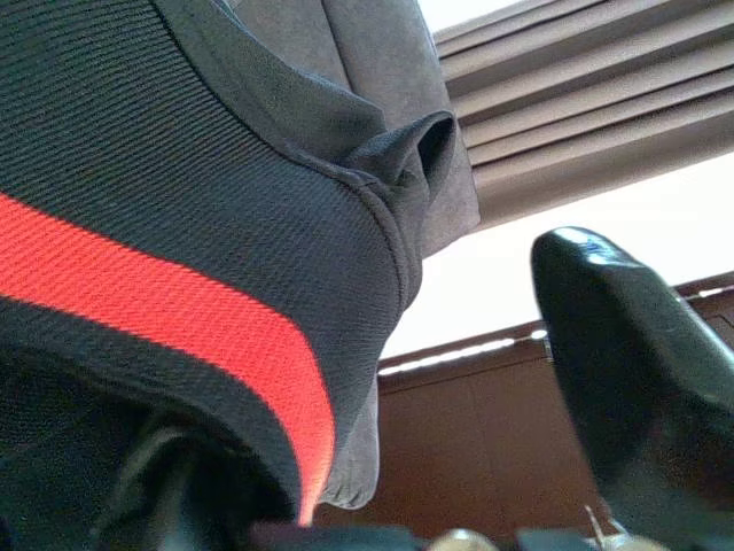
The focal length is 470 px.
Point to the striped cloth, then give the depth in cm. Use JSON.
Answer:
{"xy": [173, 265], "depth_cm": 6.4}

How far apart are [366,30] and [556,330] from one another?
945mm

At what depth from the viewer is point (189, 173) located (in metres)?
0.074

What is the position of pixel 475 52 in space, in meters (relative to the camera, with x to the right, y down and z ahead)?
(0.253, -0.516, 1.094)

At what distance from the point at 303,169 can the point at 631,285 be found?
2.32 inches

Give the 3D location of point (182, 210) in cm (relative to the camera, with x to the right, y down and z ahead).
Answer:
(-2.8, -0.9, 7.0)

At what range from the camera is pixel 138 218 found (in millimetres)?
65

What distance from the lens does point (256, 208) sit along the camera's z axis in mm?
76

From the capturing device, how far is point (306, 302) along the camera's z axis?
0.245 feet

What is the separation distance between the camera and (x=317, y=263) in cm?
8.0

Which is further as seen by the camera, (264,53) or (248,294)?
(264,53)

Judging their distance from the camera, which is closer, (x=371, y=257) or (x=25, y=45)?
(x=25, y=45)

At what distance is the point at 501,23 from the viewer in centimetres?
107.1

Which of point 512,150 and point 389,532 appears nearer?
point 389,532

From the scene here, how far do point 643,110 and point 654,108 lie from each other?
2.4 cm

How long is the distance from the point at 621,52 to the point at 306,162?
1.275m

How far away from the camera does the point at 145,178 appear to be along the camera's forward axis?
6.9cm

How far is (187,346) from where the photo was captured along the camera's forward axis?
5.9 cm
